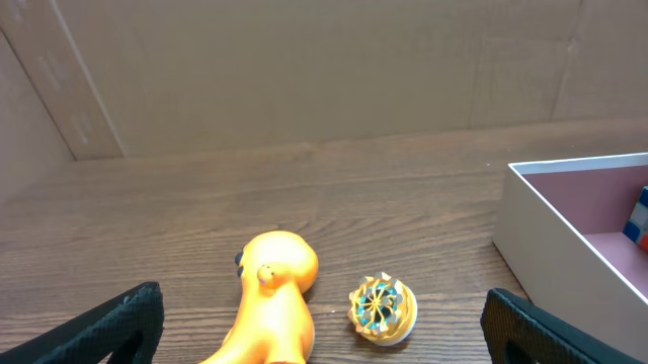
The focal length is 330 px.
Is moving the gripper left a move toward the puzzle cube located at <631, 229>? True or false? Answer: false
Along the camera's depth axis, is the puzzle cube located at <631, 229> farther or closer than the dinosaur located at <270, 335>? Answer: farther
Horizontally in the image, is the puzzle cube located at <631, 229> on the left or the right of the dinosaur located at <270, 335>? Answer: right
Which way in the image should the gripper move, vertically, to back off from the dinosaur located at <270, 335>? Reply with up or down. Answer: up
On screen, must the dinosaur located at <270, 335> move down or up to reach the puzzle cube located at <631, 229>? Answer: up
